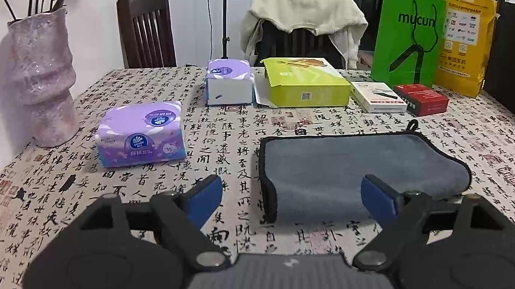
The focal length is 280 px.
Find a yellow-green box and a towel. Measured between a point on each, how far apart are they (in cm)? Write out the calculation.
Yellow-green box: pixel (299, 82), depth ≈ 56.3 cm
Towel: pixel (326, 10), depth ≈ 143.2 cm
Difference in the image plane ≈ 52.0 cm
Depth difference = 143.2 - 56.3 = 86.9 cm
Total distance = √(difference in the image plane² + depth difference²) = √(52.0² + 86.9²) = 101.3 cm
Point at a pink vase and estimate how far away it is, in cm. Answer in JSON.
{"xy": [57, 122], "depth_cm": 36.1}
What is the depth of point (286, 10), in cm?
140.6
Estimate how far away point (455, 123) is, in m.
0.56
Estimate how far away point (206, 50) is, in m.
1.79
